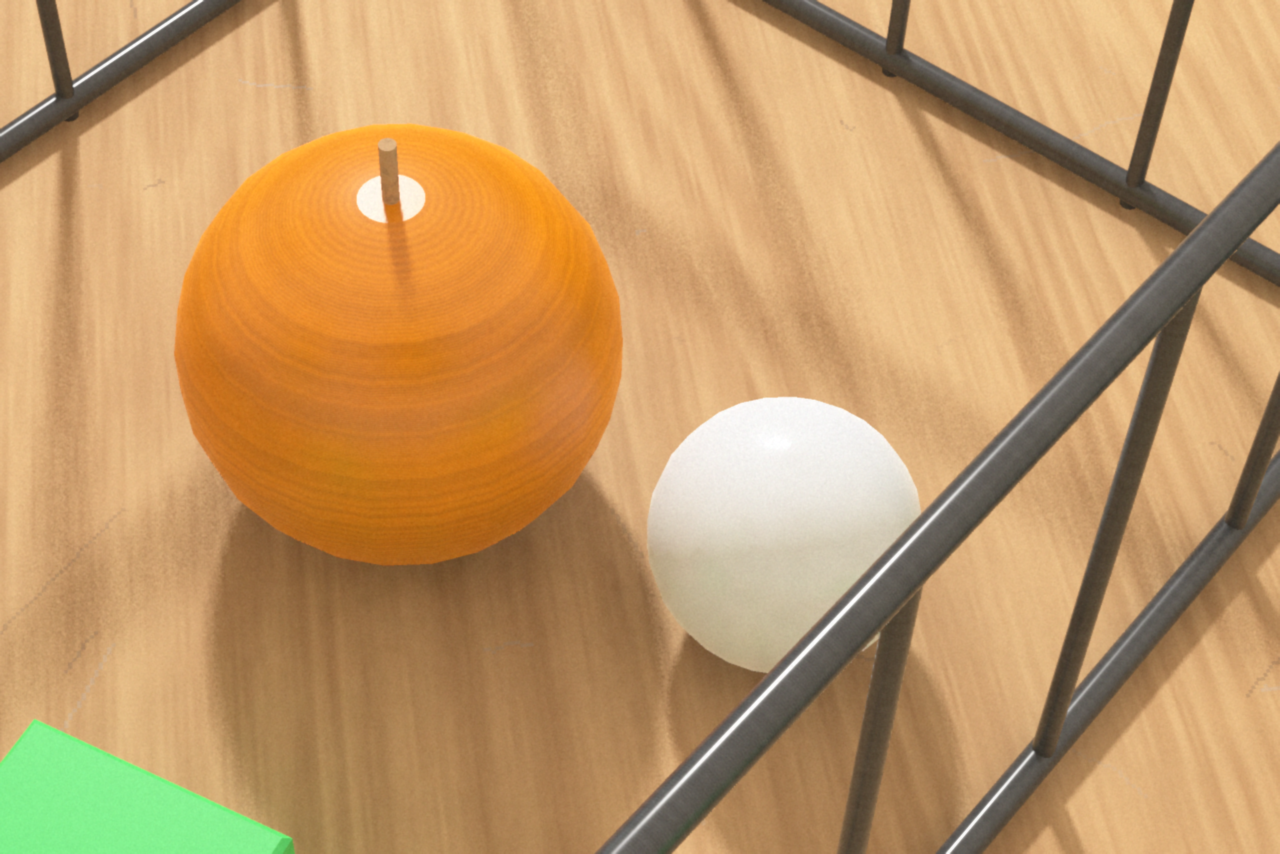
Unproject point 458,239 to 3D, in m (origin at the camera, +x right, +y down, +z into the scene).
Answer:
(-0.025, -0.026, 0.320)

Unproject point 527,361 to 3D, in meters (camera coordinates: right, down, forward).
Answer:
(-0.015, -0.009, 0.320)

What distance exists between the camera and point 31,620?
0.35 m

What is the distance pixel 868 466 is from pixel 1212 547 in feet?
0.21

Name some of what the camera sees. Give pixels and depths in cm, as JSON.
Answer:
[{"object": "ball", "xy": [772, 523], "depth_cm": 31.9}]

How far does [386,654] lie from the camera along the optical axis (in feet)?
1.14

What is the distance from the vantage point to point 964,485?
232mm

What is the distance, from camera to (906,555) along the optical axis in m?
0.23

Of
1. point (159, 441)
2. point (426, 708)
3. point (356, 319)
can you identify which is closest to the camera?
point (356, 319)

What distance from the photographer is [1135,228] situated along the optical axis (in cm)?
40.8

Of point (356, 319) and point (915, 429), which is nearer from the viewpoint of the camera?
point (356, 319)

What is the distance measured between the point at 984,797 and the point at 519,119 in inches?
6.18

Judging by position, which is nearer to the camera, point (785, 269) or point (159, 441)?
point (159, 441)

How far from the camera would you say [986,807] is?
1.073 feet

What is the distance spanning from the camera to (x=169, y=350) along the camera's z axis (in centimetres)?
38.3

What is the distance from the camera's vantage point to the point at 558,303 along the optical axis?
324mm

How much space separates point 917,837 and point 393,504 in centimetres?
8.7

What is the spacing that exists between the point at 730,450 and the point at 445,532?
42 mm
